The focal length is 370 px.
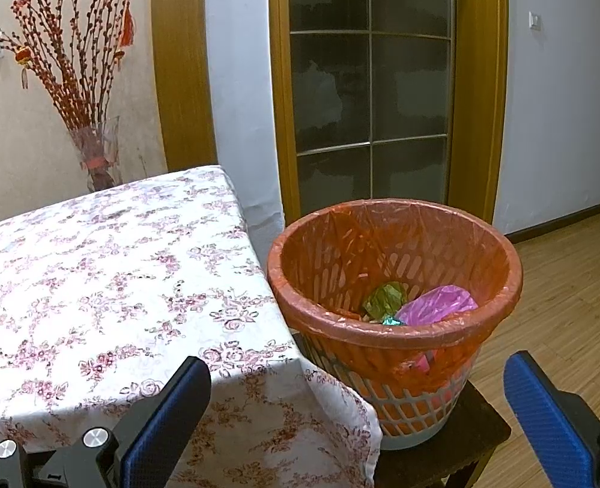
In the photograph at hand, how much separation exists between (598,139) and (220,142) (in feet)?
7.463

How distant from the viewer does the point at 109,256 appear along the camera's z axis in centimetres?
42.9

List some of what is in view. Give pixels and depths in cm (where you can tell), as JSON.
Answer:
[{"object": "orange-lined waste basket", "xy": [396, 306]}, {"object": "pink wrapper", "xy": [434, 306], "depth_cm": 46.0}, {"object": "low dark stool", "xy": [440, 455], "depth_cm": 43.3}]

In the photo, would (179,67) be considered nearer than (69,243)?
No

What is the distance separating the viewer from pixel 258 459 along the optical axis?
11.41 inches

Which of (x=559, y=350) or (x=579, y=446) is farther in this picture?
(x=559, y=350)

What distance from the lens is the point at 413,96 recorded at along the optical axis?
5.181 feet

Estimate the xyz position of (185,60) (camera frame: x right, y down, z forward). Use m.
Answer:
(-0.355, -0.535, 0.966)

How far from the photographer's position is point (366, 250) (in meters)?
0.534

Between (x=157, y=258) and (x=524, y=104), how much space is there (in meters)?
1.751

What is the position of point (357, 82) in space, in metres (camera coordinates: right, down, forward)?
(0.225, -0.691, 1.471)

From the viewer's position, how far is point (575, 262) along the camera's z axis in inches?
62.18

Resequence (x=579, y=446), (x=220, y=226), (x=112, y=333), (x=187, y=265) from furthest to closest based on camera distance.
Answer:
(x=220, y=226) > (x=187, y=265) > (x=112, y=333) > (x=579, y=446)

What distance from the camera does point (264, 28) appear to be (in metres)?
1.008

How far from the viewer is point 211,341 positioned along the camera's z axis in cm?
28.0

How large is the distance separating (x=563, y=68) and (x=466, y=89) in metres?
0.629

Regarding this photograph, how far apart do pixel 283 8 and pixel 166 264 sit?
3.116 feet

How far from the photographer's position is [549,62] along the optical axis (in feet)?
4.557
